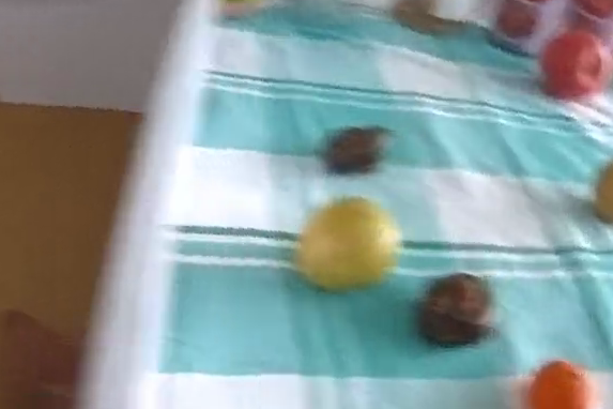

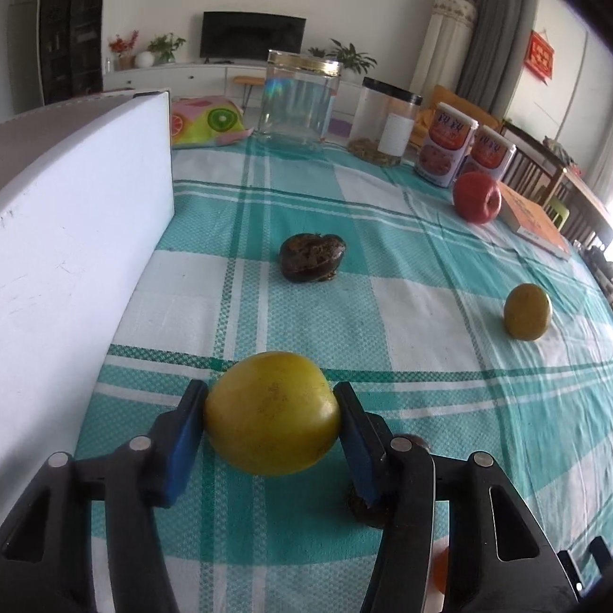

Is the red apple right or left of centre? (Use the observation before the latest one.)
right
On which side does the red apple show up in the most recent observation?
right
